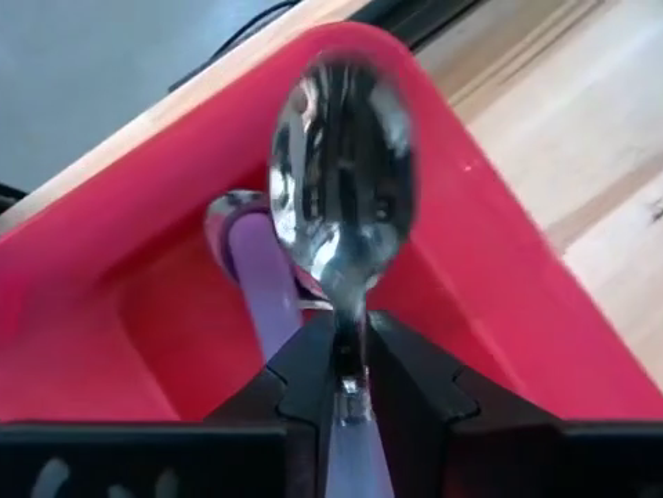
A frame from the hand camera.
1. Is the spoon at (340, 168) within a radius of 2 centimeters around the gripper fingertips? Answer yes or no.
No
